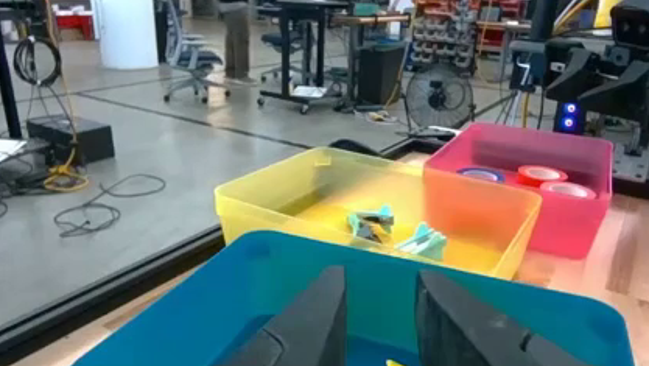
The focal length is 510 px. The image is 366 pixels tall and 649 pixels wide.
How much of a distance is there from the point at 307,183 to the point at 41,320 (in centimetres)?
29.9

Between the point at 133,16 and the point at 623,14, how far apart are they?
5.562 m

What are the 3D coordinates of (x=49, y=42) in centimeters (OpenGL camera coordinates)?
(-176.5, 89.6, -328.9)

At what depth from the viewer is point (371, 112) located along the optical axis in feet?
15.500

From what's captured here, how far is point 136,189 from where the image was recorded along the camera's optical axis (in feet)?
10.345

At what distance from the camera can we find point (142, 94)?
5.106 metres

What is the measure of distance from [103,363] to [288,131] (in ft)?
13.019

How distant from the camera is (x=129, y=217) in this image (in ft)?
9.123

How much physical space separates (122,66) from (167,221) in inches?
135.68

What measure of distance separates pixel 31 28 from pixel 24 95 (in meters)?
0.886

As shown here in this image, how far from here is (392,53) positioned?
4648mm

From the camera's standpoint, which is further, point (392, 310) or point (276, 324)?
point (392, 310)

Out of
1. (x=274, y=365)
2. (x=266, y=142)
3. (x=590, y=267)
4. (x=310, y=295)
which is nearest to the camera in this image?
(x=274, y=365)

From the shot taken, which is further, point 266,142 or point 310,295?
point 266,142

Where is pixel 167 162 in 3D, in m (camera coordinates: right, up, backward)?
(-1.098, 0.139, -3.563)

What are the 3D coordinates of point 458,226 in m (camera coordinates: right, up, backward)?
(0.144, -0.047, -0.539)

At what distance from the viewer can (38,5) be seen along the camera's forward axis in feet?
10.372

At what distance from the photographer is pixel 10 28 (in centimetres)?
342.4

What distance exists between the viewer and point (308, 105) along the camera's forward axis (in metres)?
4.939

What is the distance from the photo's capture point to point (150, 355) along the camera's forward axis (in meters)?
0.291

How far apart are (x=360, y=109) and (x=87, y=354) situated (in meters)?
4.603

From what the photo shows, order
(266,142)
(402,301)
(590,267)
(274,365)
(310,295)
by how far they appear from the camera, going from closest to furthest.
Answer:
1. (274,365)
2. (310,295)
3. (402,301)
4. (590,267)
5. (266,142)
